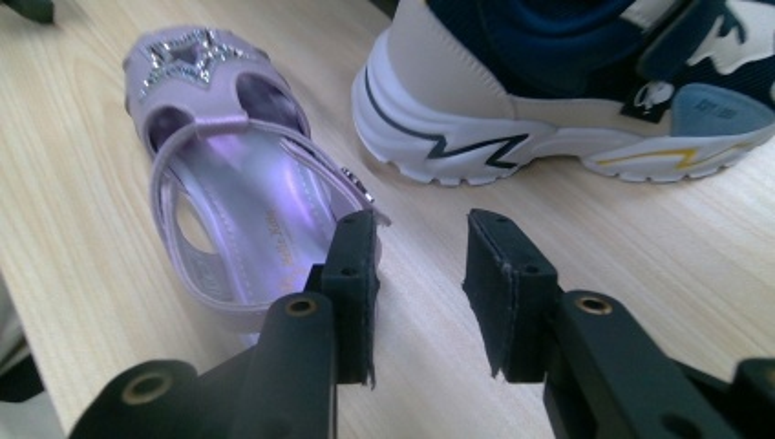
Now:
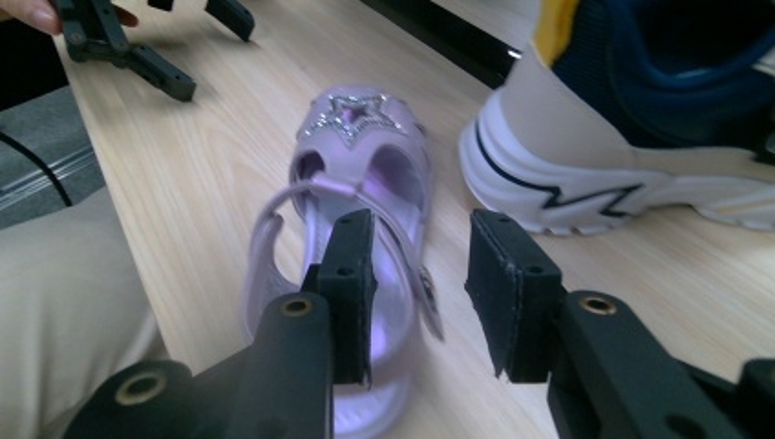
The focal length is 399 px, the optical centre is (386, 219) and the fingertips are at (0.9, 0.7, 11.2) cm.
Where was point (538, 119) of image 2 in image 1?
[419, 63]
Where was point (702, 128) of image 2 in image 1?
[576, 79]
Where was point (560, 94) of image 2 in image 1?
[438, 34]
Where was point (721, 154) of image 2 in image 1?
[596, 106]
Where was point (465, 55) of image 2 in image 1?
out of view
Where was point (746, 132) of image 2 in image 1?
[617, 84]
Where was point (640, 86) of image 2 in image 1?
[512, 29]
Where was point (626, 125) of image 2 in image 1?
[503, 72]
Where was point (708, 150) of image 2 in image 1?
[584, 102]
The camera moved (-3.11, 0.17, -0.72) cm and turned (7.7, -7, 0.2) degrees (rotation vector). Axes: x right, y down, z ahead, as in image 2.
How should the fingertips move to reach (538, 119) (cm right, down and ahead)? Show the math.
In image 1: (419, 63)
Lens distortion: small
Corrected for the turn = (419, 63) rotated by (-7.7, 7, -0.2) degrees = (466, 120)
Disparity in x = 466 - 538 = -72 px
Pixels from centre = 466 - 386 = 80 px
Depth = (focal length * move right - pixels from centre * move ahead) / disparity = (399 * (-3.11) - 80 * (-0.72)) / (-72) = (-1240.89 - (-57.6)) / (-72) = -1183.29 / (-72) = 16.4 cm
Right of the camera = (x - centre x) * depth / focal length = (538 - 386) * 16.4 / 399 = 6.2 cm
Down from the camera = (y - centre y) * depth / focal length = (119 - 219) * 16.4 / 399 = -4.1 cm
From the fingertips = (right, down, depth) - fingertips = (6.2, -4.1, 16.4) - (0.9, 0.7, 11.2) = (5.3, -4.8, 5.2) cm
If I closed now, would that point be between the fingertips? no
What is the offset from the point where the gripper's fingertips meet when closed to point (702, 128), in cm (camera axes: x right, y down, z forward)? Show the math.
In image 1: (576, 79)
Lens distortion: small
Corrected for the turn = (576, 79) rotated by (-7.7, 7, -0.2) degrees = (630, 129)
Disparity in x = 630 - 702 = -72 px
Pixels from centre = 630 - 386 = 244 px
Depth = (focal length * move right - pixels from centre * move ahead) / disparity = (399 * (-3.11) - 244 * (-0.72)) / (-72) = (-1240.89 - (-175.68)) / (-72) = -1065.21 / (-72) = 14.8 cm
Right of the camera ≈ 11.9 cm
Down from the camera ≈ -3.4 cm
From the fingertips = (right, down, depth) - fingertips = (11.9, -3.4, 14.8) - (0.9, 0.7, 11.2) = (11.0, -4.1, 3.6) cm
If I closed now, would that point be between the fingertips? no
